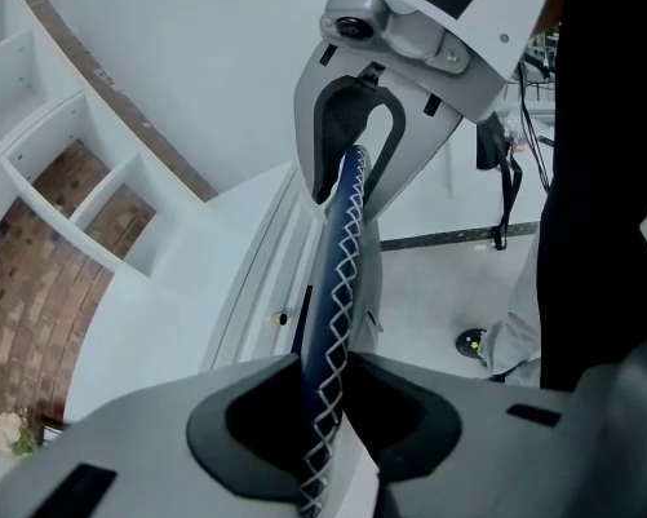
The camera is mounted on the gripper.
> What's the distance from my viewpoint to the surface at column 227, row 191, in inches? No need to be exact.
I'd say 20 inches.
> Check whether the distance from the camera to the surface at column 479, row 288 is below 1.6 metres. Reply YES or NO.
YES.
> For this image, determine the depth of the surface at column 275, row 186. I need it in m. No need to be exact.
Somewhere near 0.36 metres.
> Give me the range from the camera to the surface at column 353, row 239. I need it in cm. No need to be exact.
Roughly 11 centimetres from the viewpoint.
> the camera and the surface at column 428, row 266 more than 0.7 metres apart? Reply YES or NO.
YES.
